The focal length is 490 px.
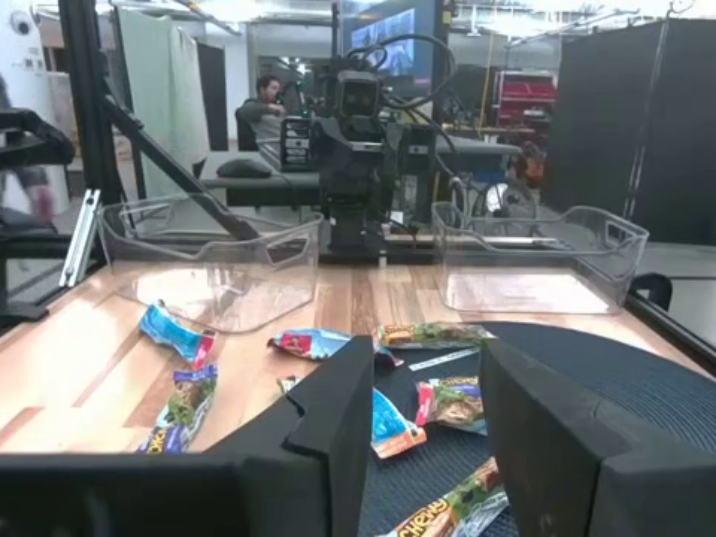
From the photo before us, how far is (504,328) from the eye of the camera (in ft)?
1.81

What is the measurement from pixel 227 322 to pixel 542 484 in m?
0.52

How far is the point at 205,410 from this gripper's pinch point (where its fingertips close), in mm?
334

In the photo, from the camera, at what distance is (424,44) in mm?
1040

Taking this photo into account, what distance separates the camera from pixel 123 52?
3.80m

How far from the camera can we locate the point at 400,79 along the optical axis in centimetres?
114.5

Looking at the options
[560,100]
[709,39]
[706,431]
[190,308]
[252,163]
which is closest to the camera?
[706,431]

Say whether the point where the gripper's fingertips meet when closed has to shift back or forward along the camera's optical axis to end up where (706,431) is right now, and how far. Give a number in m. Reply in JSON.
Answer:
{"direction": "forward", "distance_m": 0.267}

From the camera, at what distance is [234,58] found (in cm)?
467.3

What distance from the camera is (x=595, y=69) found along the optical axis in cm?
405.6

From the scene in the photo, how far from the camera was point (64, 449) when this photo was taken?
0.36m

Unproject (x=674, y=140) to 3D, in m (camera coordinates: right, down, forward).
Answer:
(2.501, -1.007, 3.687)

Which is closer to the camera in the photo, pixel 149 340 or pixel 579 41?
pixel 149 340

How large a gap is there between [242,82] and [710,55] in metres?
3.94

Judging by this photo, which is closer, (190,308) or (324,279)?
(190,308)

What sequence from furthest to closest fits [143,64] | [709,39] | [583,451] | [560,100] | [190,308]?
[560,100] > [143,64] > [709,39] > [190,308] > [583,451]

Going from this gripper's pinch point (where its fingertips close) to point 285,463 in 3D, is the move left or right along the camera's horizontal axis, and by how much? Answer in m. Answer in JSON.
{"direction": "left", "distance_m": 0.023}

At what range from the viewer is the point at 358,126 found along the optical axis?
1.941ft

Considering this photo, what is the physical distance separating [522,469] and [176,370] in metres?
0.43

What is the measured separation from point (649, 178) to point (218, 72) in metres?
3.98

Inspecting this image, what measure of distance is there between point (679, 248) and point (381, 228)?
4026 mm

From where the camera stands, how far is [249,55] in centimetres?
460.2

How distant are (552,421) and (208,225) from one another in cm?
79.0

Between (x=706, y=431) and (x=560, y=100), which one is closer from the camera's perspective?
(x=706, y=431)

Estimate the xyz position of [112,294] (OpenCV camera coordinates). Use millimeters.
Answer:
(-312, 33, 632)

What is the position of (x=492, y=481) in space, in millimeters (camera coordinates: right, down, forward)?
(86, 135, 302)

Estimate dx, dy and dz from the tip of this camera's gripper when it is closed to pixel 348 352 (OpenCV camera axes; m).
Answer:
(-0.018, -0.003, -0.013)
